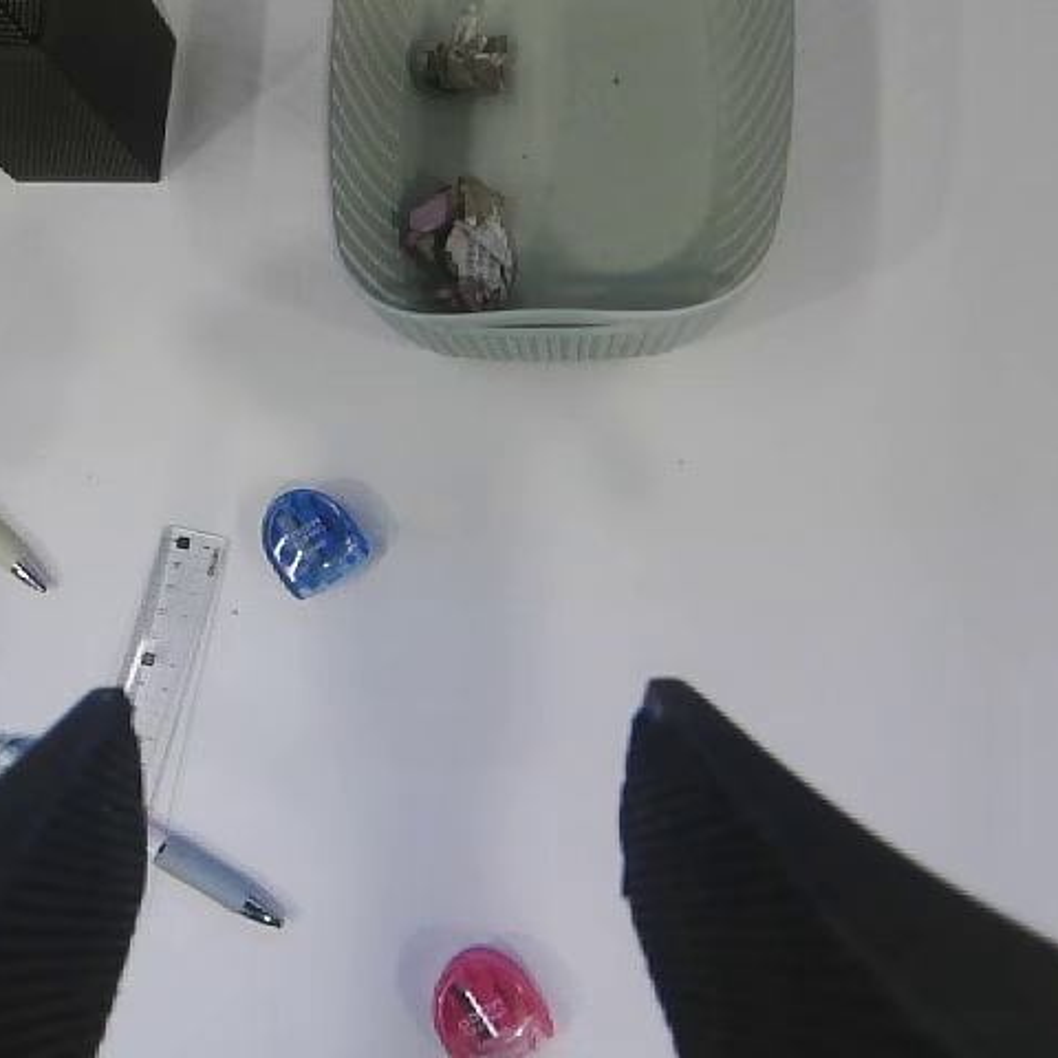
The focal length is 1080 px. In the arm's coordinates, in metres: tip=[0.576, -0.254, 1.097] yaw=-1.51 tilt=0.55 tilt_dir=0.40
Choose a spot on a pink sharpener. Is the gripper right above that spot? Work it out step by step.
Pink sharpener: at (492, 1008)
Where the gripper would land: (521, 621)
Error right in the picture ≈ -0.011 m
Error up in the picture ≈ -0.135 m
Picture right, in the arm's axes = (cos(yaw), sin(yaw)) = (cos(-1.51), sin(-1.51)) = (0.061, -0.998)
Picture up, in the arm's axes = (-sin(yaw), cos(yaw)) = (0.998, 0.061)
Move = error right * picture right + error up * picture up = -0.011 * (0.061, -0.998) + (-0.135) * (0.998, 0.061) = (-0.135, 0.003) m
Goal = tip + move = (0.576, -0.254) + (-0.135, 0.003) = (0.441, -0.251) m
Distance to move = sqrt((-0.135)^2 + 0.003^2) = 0.135 m
Lined up (within 0.02 m)? 0.135 >= 0.02, so no
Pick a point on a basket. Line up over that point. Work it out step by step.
Basket: at (633, 144)
Where the gripper would land: (521, 621)
Error right in the picture ≈ 0.049 m
Error up in the picture ≈ 0.194 m
Picture right, in the arm's axes = (cos(yaw), sin(yaw)) = (cos(-1.51), sin(-1.51)) = (0.061, -0.998)
Picture up, in the arm's axes = (-sin(yaw), cos(yaw)) = (0.998, 0.061)
Move = error right * picture right + error up * picture up = 0.049 * (0.061, -0.998) + 0.194 * (0.998, 0.061) = (0.197, -0.037) m
Goal = tip + move = (0.576, -0.254) + (0.197, -0.037) = (0.773, -0.291) m
Distance to move = sqrt(0.197^2 + (-0.037)^2) = 0.200 m
Lined up before moving (within 0.02 m)? 0.200 >= 0.02, so no
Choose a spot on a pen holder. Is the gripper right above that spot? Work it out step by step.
Pen holder: at (56, 87)
Where the gripper would land: (521, 621)
Error right in the picture ≈ -0.168 m
Error up in the picture ≈ 0.203 m
Picture right, in the arm's axes = (cos(yaw), sin(yaw)) = (cos(-1.51), sin(-1.51)) = (0.061, -0.998)
Picture up, in the arm's axes = (-sin(yaw), cos(yaw)) = (0.998, 0.061)
Move = error right * picture right + error up * picture up = -0.168 * (0.061, -0.998) + 0.203 * (0.998, 0.061) = (0.192, 0.180) m
Goal = tip + move = (0.576, -0.254) + (0.192, 0.180) = (0.768, -0.074) m
Distance to move = sqrt(0.192^2 + 0.180^2) = 0.263 m
Lined up (within 0.02 m)? 0.263 >= 0.02, so no
